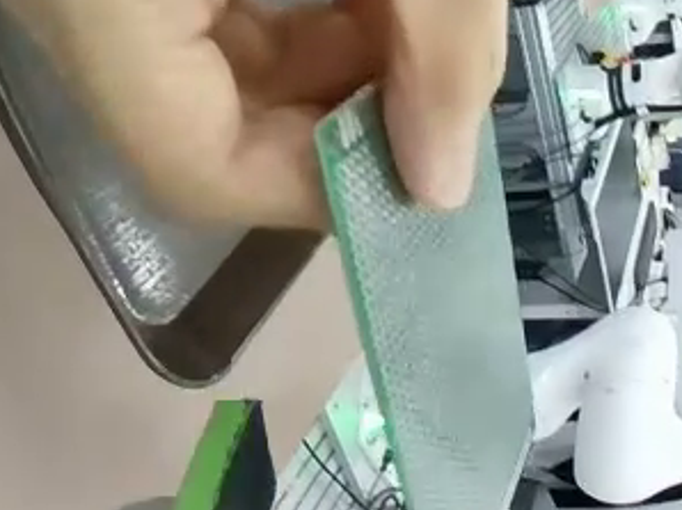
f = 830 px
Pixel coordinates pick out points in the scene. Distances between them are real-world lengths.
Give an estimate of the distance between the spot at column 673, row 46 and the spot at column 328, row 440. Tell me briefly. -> I'd say 2126 mm.
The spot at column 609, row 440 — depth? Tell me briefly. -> About 900 mm from the camera.
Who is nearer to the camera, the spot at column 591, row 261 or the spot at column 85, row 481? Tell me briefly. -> It's the spot at column 85, row 481.
